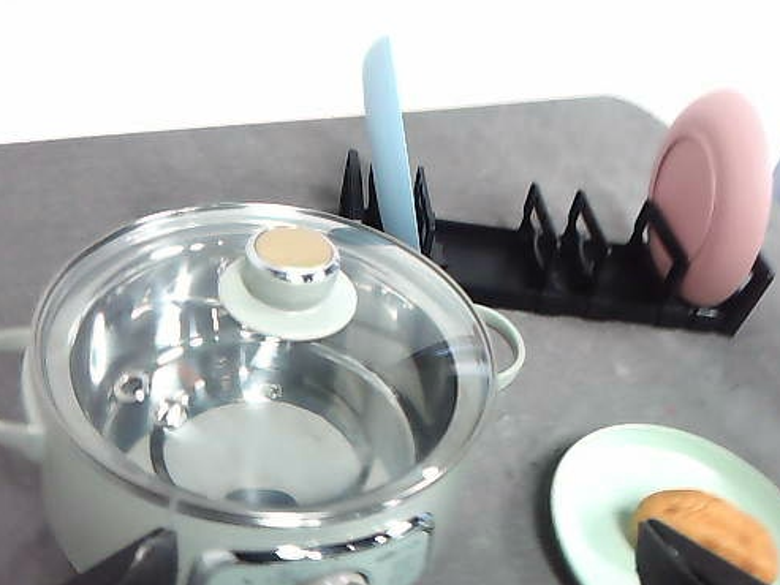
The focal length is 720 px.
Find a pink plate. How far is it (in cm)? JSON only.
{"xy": [709, 196], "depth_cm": 63.4}
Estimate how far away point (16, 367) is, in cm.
51.5
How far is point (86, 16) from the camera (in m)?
0.665
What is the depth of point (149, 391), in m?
0.452
